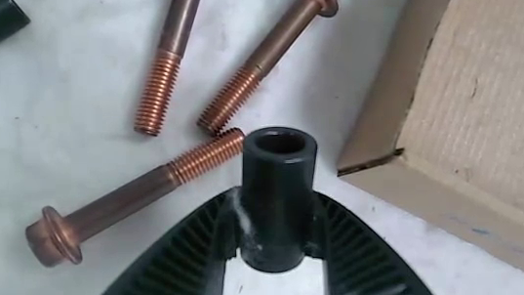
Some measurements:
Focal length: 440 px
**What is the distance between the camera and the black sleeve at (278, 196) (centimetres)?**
Looks like 11.9 cm.

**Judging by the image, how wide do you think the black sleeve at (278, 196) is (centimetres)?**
Approximately 2.2 cm.

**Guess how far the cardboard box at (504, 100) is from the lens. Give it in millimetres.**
The camera is 212 mm from the cardboard box at (504, 100).

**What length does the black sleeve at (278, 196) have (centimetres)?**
I'd put the black sleeve at (278, 196) at 4.3 cm.

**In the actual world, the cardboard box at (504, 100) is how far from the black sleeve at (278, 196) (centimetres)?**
The distance is about 14.5 cm.

